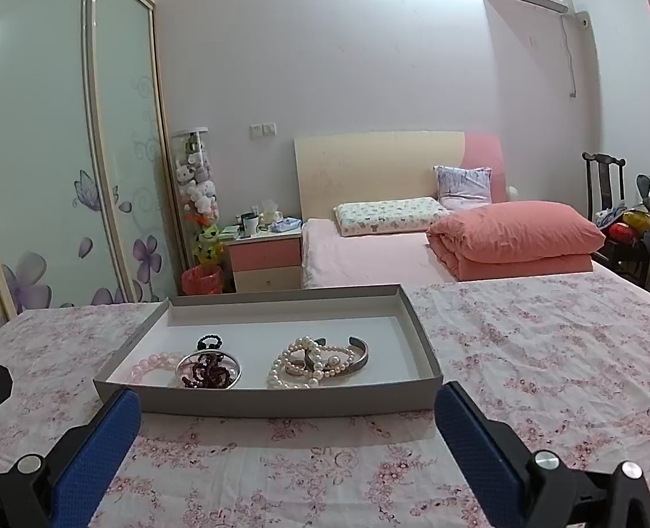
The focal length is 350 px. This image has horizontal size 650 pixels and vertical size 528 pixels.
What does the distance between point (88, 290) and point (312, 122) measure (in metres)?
1.710

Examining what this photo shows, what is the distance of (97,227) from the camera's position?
1.402 metres

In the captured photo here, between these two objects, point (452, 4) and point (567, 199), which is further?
point (567, 199)

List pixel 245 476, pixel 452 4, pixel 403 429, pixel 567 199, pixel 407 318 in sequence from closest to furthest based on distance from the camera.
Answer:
pixel 245 476 < pixel 403 429 < pixel 407 318 < pixel 452 4 < pixel 567 199

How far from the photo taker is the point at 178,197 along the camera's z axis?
2.321 m

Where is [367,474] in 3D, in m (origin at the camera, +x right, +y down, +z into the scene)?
(0.034, 0.149, 0.220)

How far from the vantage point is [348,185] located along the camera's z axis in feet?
7.566

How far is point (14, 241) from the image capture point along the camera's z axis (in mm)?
845

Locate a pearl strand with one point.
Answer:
(304,364)

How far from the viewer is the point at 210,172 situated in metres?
2.293

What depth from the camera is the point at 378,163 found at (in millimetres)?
2278

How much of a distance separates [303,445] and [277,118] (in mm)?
2285

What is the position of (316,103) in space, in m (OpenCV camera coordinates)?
(-0.038, -1.077, 2.205)

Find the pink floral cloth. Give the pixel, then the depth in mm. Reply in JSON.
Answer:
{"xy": [318, 516], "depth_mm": 187}

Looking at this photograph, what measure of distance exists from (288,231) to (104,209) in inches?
42.28

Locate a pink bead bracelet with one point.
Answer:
(155, 365)

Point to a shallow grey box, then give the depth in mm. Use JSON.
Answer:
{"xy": [290, 408], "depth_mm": 275}

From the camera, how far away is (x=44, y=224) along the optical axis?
1019 millimetres

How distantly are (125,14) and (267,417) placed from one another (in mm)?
2388

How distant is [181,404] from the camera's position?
27.8 cm

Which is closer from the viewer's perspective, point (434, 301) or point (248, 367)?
point (248, 367)

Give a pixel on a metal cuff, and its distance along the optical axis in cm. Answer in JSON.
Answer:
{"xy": [355, 355], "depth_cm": 36.7}
